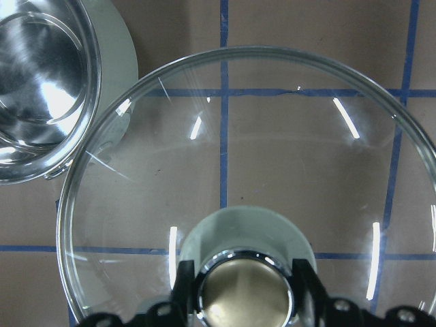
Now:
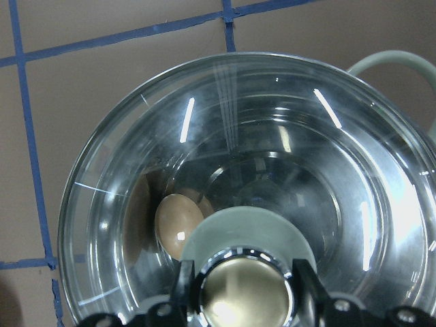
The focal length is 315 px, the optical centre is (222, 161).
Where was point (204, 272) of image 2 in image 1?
moved
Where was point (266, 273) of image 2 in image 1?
moved
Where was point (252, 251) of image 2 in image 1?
moved
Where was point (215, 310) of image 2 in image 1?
moved
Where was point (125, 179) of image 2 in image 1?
out of view
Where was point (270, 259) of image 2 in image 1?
moved
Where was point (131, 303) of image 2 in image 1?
out of view
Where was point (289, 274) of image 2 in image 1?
moved
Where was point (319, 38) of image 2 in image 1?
out of view
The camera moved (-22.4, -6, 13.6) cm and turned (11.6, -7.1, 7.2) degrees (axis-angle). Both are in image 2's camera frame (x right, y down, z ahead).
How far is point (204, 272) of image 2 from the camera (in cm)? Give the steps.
In image 1: it moved, so can't triangulate
Depth ≈ 14.0 cm
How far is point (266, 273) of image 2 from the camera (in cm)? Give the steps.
In image 1: it moved, so can't triangulate
Depth ≈ 13.6 cm
